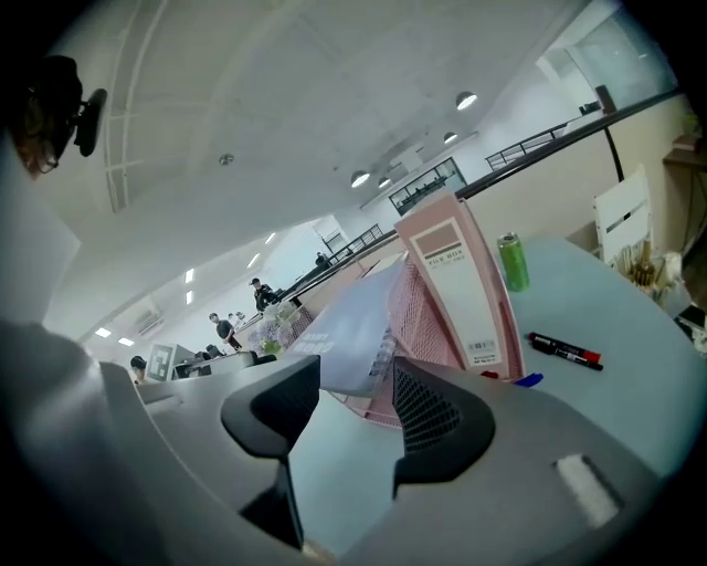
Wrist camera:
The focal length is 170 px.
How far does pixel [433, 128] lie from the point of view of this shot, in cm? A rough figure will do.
395 cm or so.
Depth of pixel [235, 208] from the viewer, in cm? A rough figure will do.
Pixel [235, 208] sits about 242 cm away.
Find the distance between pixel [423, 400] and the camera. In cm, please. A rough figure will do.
Roughly 7 cm from the viewpoint.
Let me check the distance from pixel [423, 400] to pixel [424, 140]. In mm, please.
They're about 6747 mm apart.
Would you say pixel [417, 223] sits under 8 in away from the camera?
yes
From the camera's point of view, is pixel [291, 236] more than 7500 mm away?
no
